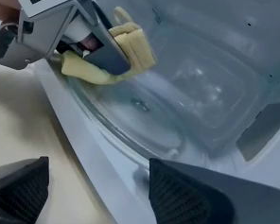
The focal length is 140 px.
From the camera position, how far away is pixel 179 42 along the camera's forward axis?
1.074 feet

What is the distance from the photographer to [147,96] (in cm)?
29.4

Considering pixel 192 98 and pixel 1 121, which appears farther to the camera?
pixel 192 98

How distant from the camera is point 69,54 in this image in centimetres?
12.4

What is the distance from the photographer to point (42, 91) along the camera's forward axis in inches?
6.65

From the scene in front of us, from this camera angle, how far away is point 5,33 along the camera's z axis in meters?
0.08

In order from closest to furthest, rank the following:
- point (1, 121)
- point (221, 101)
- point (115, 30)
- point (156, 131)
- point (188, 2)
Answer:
point (1, 121), point (115, 30), point (156, 131), point (188, 2), point (221, 101)

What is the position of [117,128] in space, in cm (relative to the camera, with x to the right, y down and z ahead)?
(-2.0, 1.6, 13.2)

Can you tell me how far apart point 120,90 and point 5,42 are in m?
0.17

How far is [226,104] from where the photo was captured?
0.29 m

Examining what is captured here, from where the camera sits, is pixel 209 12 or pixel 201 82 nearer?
pixel 209 12

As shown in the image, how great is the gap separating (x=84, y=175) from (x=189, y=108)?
269mm

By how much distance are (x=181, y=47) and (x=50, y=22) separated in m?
0.31

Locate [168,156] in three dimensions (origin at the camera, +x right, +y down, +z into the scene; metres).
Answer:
(0.031, 0.047, 0.157)

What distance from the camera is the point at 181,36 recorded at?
321 millimetres

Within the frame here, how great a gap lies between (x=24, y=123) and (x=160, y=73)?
0.32 m

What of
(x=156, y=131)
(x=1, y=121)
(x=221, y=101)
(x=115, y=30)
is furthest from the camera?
(x=221, y=101)

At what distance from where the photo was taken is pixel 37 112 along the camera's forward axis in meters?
0.14

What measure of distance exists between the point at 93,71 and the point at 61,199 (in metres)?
0.13

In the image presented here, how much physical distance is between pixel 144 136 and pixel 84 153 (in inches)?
2.64

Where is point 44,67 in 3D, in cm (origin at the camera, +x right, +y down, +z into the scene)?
(-11.5, -5.3, 14.2)

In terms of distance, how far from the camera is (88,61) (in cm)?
13.4

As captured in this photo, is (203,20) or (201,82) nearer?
(203,20)
